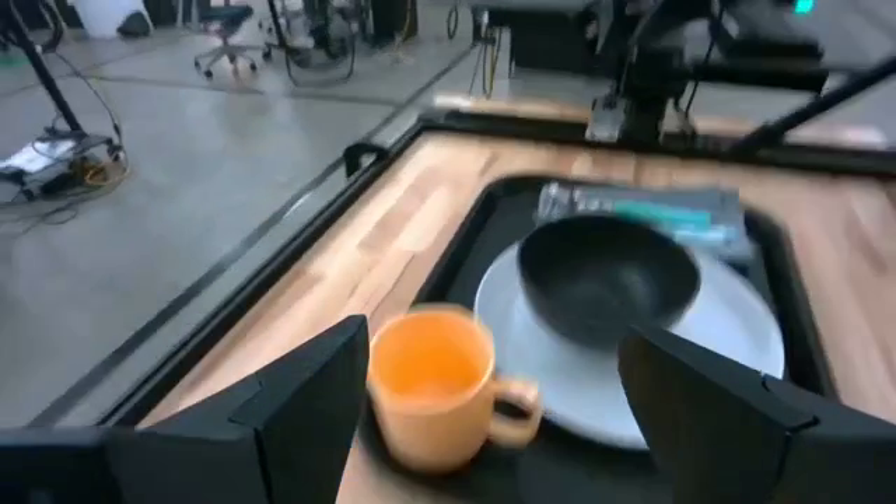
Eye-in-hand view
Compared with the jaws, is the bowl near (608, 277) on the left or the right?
right
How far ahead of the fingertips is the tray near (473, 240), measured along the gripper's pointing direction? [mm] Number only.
424
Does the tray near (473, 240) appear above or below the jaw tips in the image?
above
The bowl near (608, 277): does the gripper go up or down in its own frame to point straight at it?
down
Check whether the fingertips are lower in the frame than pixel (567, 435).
no
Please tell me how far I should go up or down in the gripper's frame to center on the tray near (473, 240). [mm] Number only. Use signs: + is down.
113
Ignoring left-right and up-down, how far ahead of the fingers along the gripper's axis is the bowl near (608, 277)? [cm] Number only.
31.6
